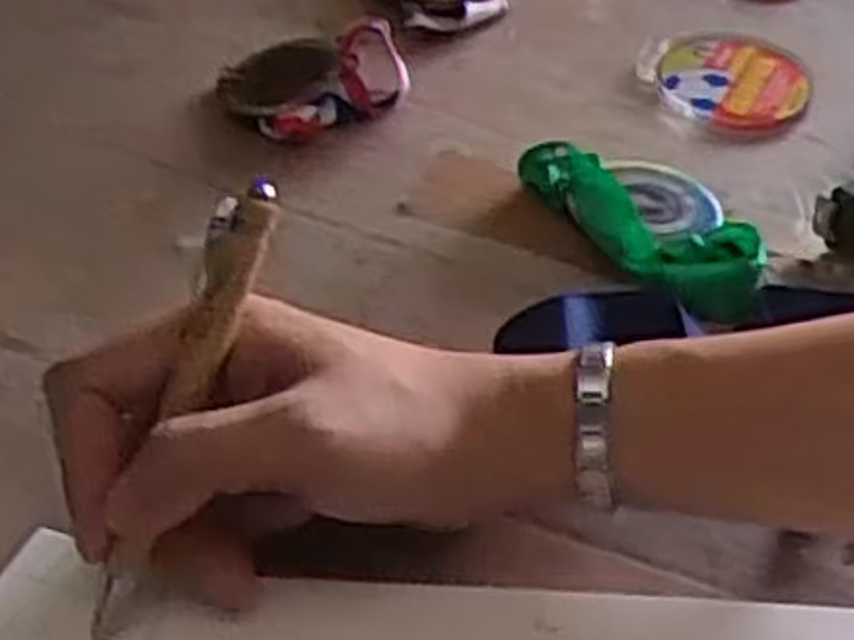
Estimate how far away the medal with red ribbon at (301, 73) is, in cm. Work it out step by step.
Edges: (226, 111), (400, 53)
Actual size ≈ 7.6 cm
Size in pixels = √((400 - 226)² + (111 - 53)²) = 183 px
Focal length ≈ 1280 px
Depth = focal length · actual size / size in pixels = 1280 · 7.6 / 183 = 53.2 cm
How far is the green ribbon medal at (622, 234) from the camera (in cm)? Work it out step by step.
Edges: (516, 171), (761, 283)
Actual size ≈ 10.4 cm
Size in pixels = √((761 - 516)² + (283 - 171)²) = 269 px
Depth = focal length · actual size / size in pixels = 1280 · 10.4 / 269 = 49.5 cm
